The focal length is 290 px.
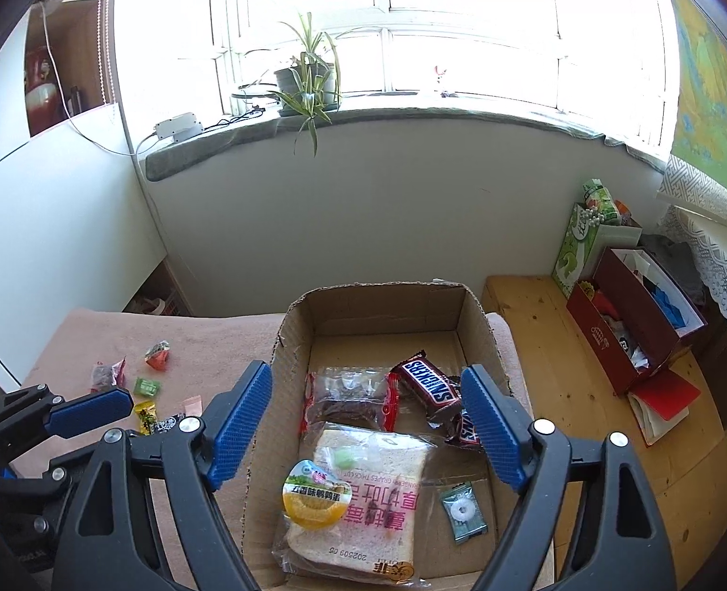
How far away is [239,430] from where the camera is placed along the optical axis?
0.079 m

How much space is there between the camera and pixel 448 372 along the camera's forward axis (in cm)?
26.1

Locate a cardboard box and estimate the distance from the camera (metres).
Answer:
(377,298), 0.283 metres

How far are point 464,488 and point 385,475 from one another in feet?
0.222

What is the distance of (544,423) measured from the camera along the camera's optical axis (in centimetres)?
7.0

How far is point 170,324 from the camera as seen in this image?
345mm

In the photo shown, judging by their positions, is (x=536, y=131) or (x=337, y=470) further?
(x=536, y=131)

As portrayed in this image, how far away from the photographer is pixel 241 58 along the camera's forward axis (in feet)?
3.092

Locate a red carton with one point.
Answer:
(613, 341)

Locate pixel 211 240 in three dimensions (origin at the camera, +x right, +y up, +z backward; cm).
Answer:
(-42.1, 15.2, -72.2)

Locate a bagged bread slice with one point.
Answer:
(377, 488)

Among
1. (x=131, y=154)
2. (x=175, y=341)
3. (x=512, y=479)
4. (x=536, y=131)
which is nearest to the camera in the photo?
(x=512, y=479)

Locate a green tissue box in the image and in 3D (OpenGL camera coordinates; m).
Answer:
[575, 251], at (0.554, 0.111, -0.607)

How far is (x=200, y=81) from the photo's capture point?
84.3 cm

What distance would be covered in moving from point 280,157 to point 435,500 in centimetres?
65.4

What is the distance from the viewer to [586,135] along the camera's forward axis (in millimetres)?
460

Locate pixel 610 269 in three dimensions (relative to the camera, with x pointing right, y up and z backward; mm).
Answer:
(591, 57, -508)

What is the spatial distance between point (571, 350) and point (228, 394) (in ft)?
2.313

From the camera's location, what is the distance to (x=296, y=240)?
28.12 inches

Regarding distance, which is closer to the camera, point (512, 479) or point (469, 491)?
point (512, 479)

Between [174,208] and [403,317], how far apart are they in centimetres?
72.3

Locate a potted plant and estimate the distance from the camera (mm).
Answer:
[306,81], 392 mm

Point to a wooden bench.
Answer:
(552, 369)
